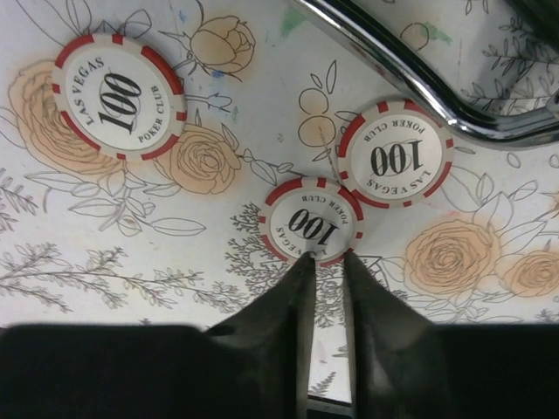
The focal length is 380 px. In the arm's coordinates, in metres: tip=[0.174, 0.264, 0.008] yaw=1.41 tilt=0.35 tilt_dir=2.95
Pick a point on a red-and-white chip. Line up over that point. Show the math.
Red-and-white chip: at (118, 89)
Spot straight below the gripper: (329, 251)
Offset right in the image ≈ -0.065 m
Offset up in the image ≈ 0.066 m
Image right, in the arm's axes = (cos(yaw), sin(yaw)) = (cos(1.41), sin(1.41)) = (0.160, 0.987)
Image up, in the arm's axes = (-sin(yaw), cos(yaw)) = (-0.987, 0.160)
Move = offset right × image right + offset up × image up = -0.065 × (0.160, 0.987) + 0.066 × (-0.987, 0.160) = (-0.076, -0.054) m
Target = tip + move = (0.174, 0.264) + (-0.076, -0.054) = (0.098, 0.210) m
Length of the move = √((-0.076)² + (-0.054)²) = 0.093 m
Lined up to begin with (within 0.02 m)? 0.093 ≥ 0.02, so no
